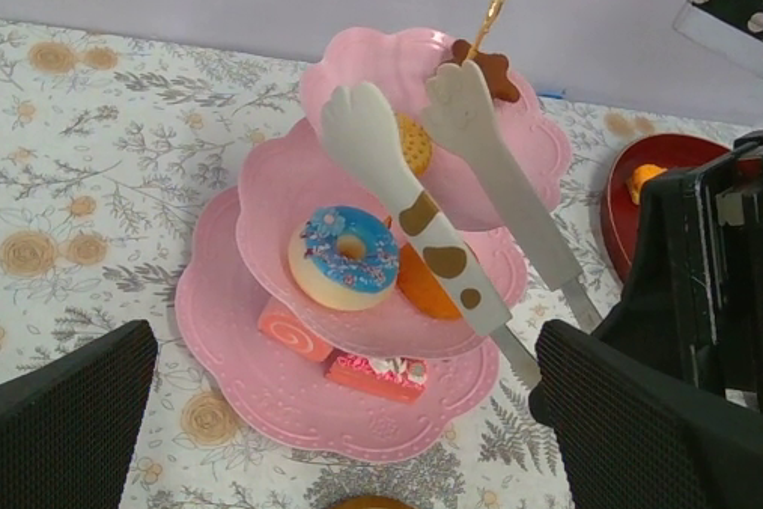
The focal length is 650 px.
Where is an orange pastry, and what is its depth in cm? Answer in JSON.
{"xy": [423, 300], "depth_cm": 40.8}
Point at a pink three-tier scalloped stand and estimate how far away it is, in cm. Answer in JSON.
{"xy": [316, 416], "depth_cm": 46.1}
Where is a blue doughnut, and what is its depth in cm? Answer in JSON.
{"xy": [366, 273], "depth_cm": 38.4}
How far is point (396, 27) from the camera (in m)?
0.648
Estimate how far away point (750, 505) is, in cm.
7.0
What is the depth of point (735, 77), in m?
0.773
